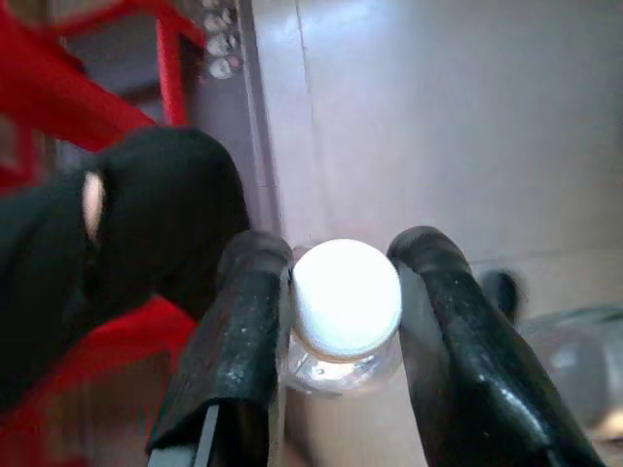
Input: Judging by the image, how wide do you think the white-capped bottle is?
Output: roughly 2.2 centimeters
